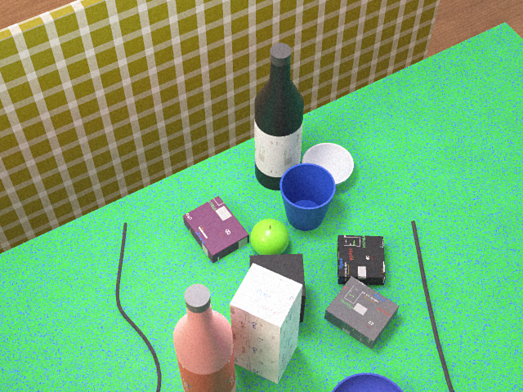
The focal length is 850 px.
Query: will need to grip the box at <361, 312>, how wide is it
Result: It measures about 88 mm.
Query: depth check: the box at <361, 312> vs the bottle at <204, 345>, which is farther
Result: The box is the farther one.
